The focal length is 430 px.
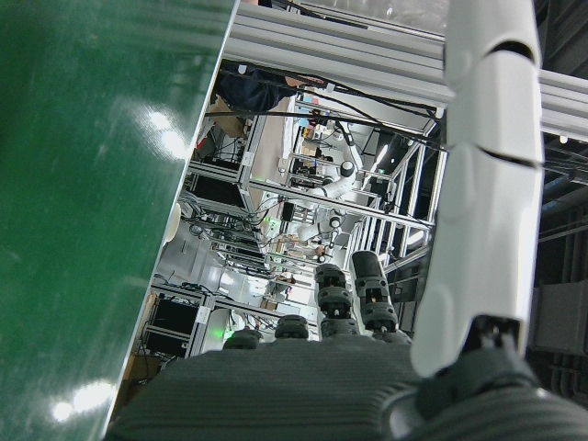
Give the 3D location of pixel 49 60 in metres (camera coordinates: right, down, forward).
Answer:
(-0.073, -0.048, 0.125)

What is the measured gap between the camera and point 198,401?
0.269 ft

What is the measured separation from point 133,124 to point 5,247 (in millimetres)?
93

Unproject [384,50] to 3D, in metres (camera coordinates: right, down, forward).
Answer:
(0.103, -0.200, 0.490)

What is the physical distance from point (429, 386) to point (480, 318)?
16 millimetres

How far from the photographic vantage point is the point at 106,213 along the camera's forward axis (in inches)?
7.81

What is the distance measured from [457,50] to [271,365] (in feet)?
0.25

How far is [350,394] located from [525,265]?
4.0 cm

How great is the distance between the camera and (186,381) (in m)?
0.09

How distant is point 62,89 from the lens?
0.14 metres

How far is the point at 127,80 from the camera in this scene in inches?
7.25

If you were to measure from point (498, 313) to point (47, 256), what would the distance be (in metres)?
0.15

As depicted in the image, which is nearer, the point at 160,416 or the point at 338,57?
the point at 160,416

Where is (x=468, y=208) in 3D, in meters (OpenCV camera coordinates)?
(0.031, -0.003, 0.077)

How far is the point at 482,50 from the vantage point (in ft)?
0.27

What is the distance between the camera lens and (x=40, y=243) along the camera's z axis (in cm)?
14.9

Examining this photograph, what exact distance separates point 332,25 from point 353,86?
0.239 ft

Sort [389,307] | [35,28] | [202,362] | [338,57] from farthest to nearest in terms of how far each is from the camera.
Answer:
[338,57]
[389,307]
[35,28]
[202,362]

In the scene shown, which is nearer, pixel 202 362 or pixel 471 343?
pixel 471 343

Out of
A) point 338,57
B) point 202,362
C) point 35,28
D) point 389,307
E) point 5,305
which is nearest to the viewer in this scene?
point 202,362

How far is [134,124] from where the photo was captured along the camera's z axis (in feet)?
0.67

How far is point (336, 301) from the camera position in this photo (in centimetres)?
22.1

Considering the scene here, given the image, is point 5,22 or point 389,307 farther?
point 389,307
